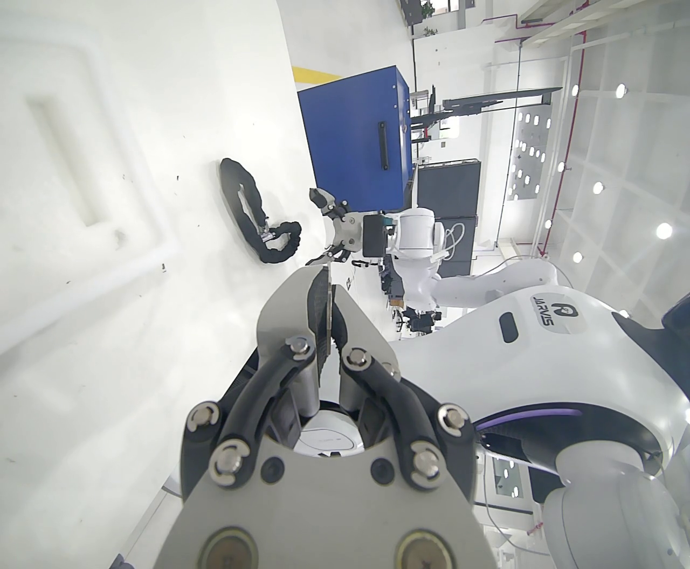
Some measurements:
(1) Distance of the lock at (245, 206) from the lens (millimetres)? Roughly is fine. Spell it out.
Solution: four hundred thirty-one millimetres
(2) Can you tell me which is farther away, the spot at pixel (350, 164) or the spot at pixel (499, 34)?
Solution: the spot at pixel (499, 34)
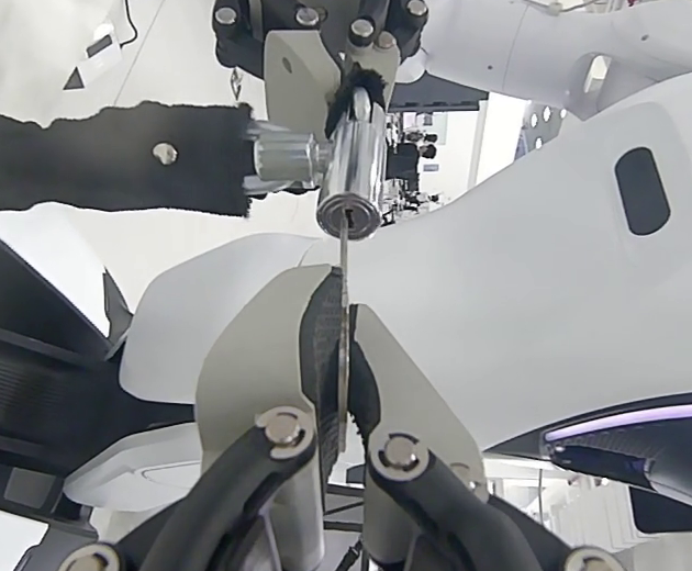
(3) Distance of the spot at pixel (684, 119) from the lens (millimetres)? Roughly is fine. Spell it out.
Solution: three hundred fifteen millimetres
(4) Can you tell me which is farther away, the spot at pixel (614, 300) or the thin metal key at (345, 357)?
Solution: the spot at pixel (614, 300)
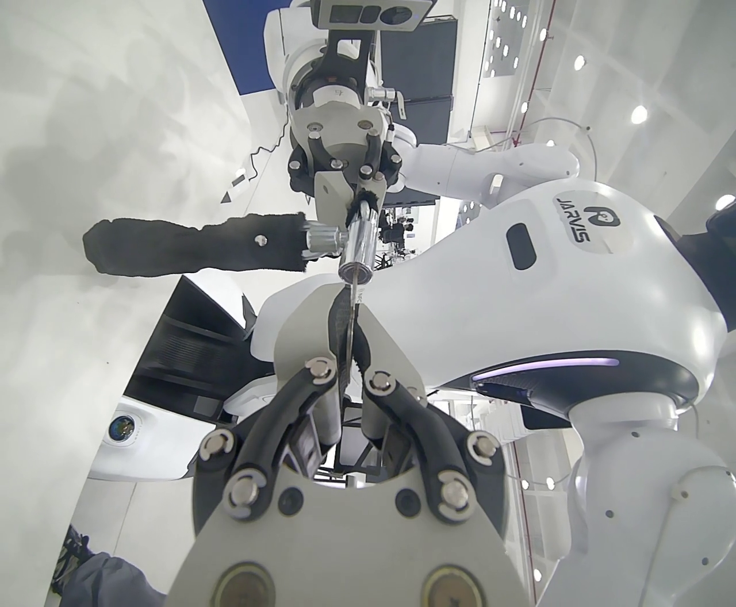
(5) Distance of the spot at pixel (585, 379) from the lens (millimetres)? Roughly is fine. Spell it out.
Solution: two hundred sixty millimetres
(6) Can you tell me which is farther away, the silver cylinder at (360, 244) or the flat key at (351, 325)?
Solution: the silver cylinder
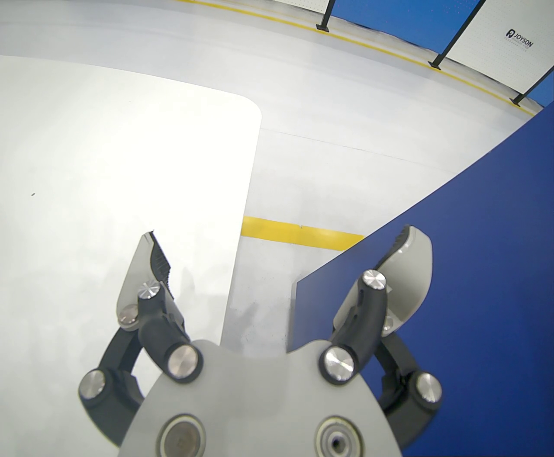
(7) Distance of the spot at pixel (72, 185) from the lens (millimetres)? Roughly is fine. Spell it out.
Solution: two hundred twenty-three millimetres
(8) Can you tell me which is farther away, the blue panel at (454, 259) or the grey floor at (346, 108)?
Solution: the grey floor
